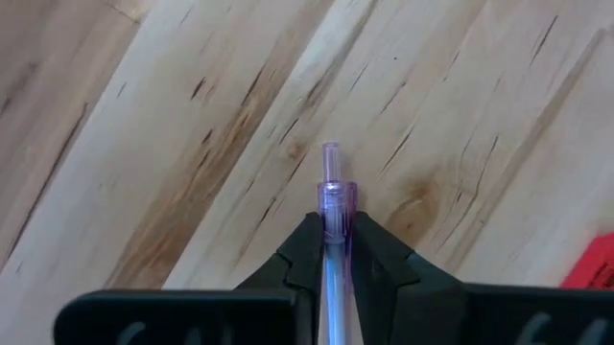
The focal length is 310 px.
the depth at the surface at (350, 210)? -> About 3.7 inches.
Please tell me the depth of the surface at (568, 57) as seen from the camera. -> Looks like 3.8 inches.
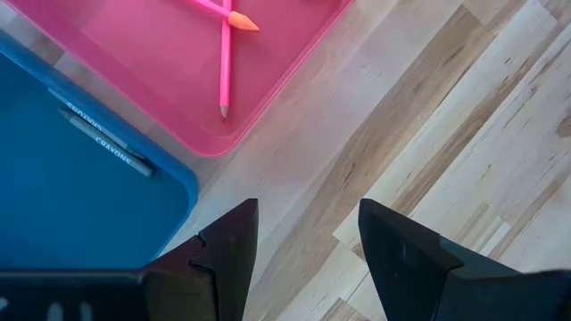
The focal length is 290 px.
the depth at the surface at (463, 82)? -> About 10.1 inches.
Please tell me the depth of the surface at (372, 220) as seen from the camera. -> Looks like 3.7 inches.
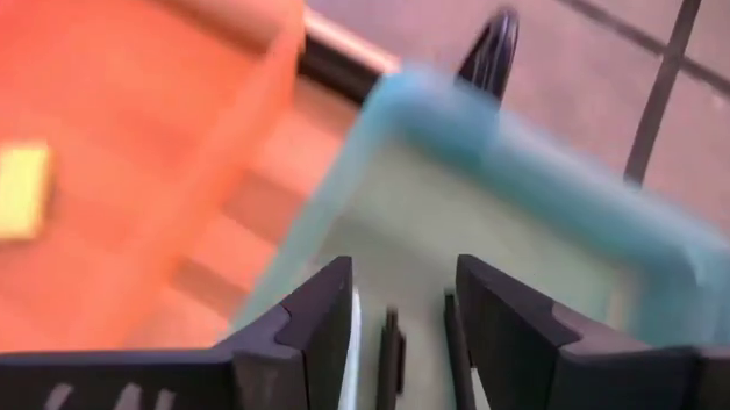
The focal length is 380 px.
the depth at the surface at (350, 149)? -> About 6.5 inches.
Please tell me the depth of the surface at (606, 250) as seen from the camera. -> Looks like 8.8 inches.
